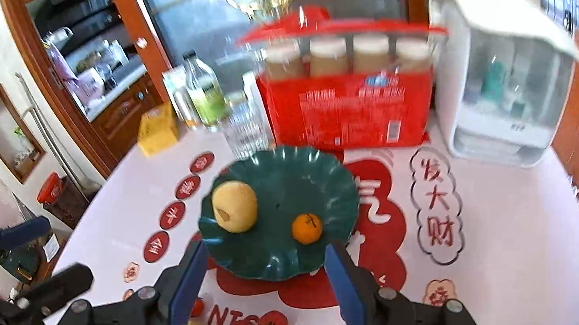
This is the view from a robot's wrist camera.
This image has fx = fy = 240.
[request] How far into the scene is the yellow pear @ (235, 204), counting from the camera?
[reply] 31.3 centimeters
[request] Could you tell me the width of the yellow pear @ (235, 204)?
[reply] 6.0 centimeters
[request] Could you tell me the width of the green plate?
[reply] 23.3 centimeters
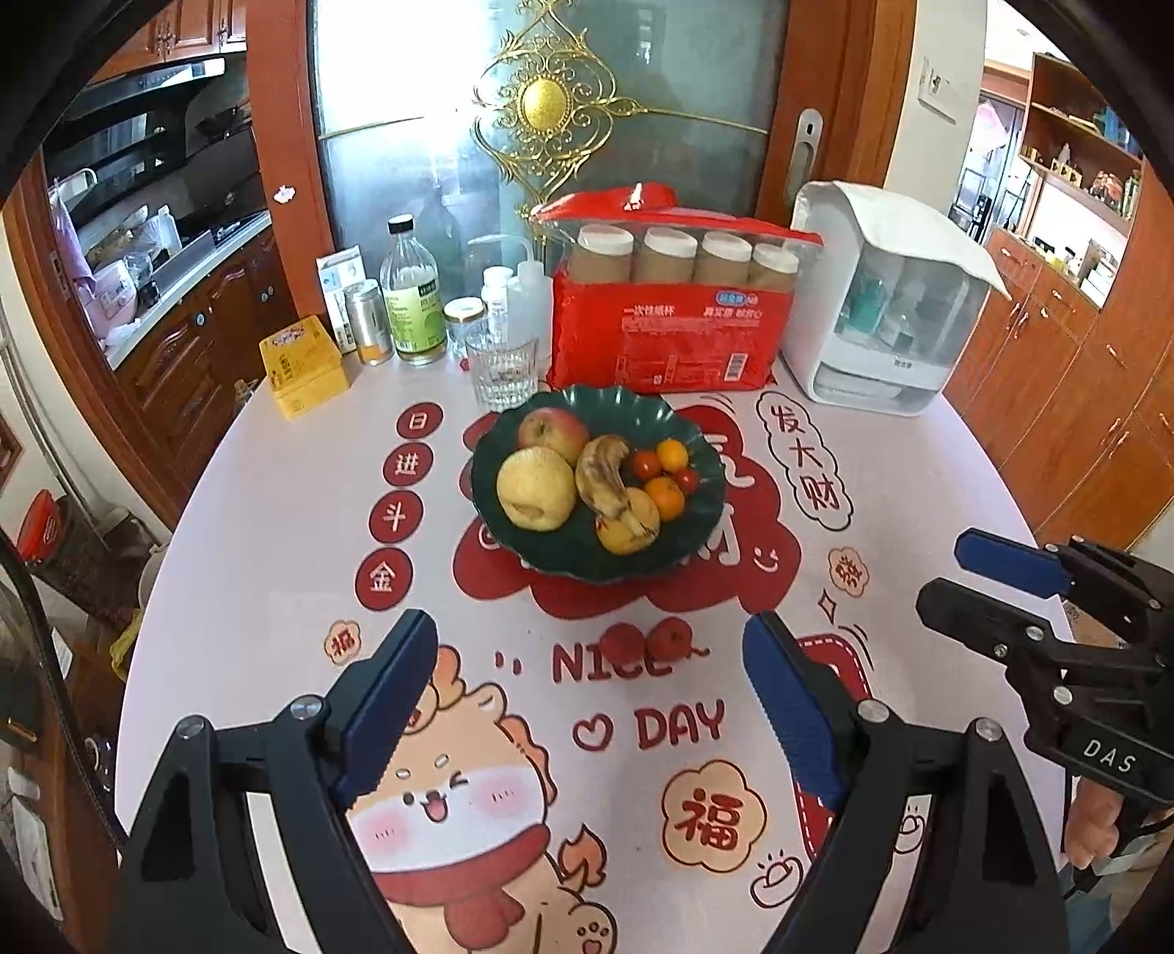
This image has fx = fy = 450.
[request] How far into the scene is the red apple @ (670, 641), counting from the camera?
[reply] 33.2 centimeters
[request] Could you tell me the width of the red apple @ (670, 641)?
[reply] 3.5 centimeters
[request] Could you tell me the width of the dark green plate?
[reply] 23.5 centimeters
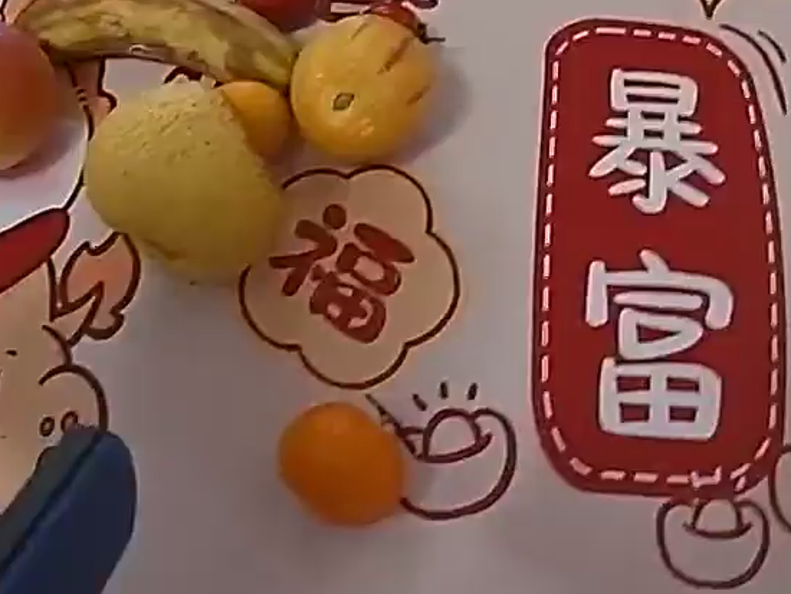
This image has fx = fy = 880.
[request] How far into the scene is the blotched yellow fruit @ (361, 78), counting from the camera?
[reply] 30.5 centimeters
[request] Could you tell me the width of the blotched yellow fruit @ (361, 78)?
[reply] 4.9 centimeters
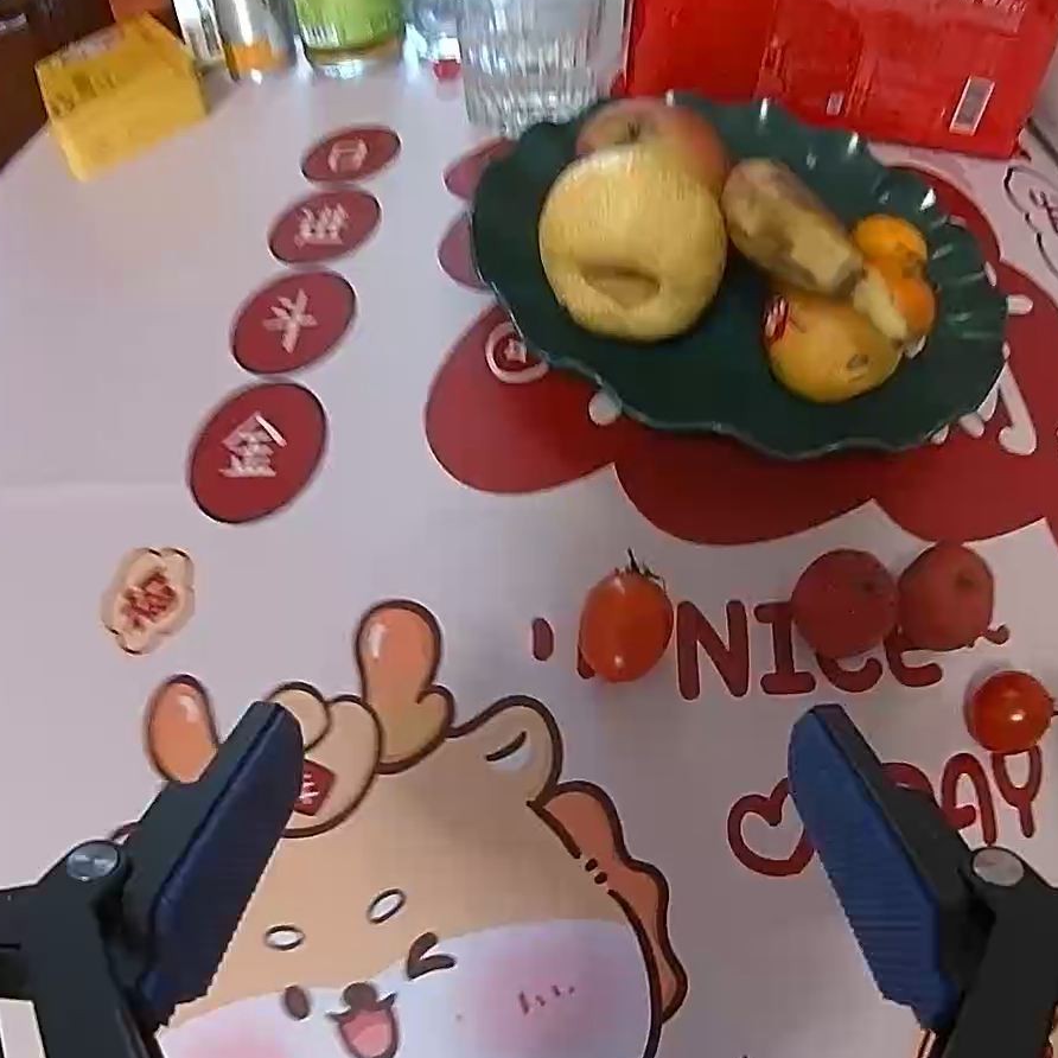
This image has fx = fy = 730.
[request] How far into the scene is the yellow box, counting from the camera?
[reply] 34.0 centimeters
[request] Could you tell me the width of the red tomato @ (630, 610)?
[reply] 3.0 centimeters
